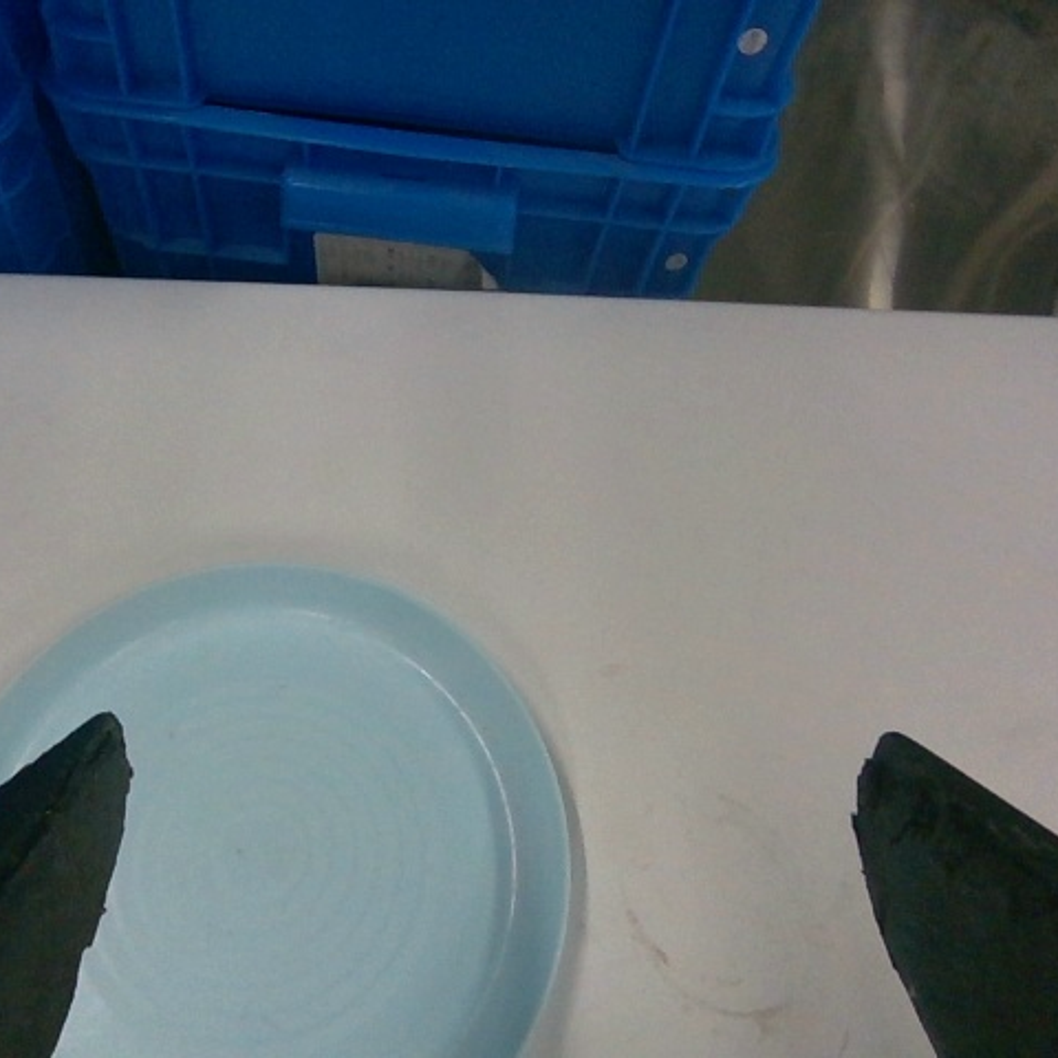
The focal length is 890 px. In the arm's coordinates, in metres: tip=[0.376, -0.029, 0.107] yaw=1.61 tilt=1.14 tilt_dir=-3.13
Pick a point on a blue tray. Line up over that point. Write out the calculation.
Blue tray: pixel (292, 816)
Where the gripper would land: (398, 991)
Error right in the picture ≈ -0.034 m
Error up in the picture ≈ 0.047 m
Picture right, in the arm's axes = (cos(yaw), sin(yaw)) = (cos(1.61), sin(1.61)) = (-0.039, 0.999)
Picture up, in the arm's axes = (-sin(yaw), cos(yaw)) = (-0.999, -0.039)
Move = error right * picture right + error up * picture up = -0.034 * (-0.039, 0.999) + 0.047 * (-0.999, -0.039) = (-0.046, -0.036) m
Goal = tip + move = (0.376, -0.029) + (-0.046, -0.036) = (0.330, -0.065) m
Length of the move = sqrt((-0.046)^2 + (-0.036)^2) = 0.058 m
Lined up already (within 0.02 m)? 0.058 >= 0.02, so no
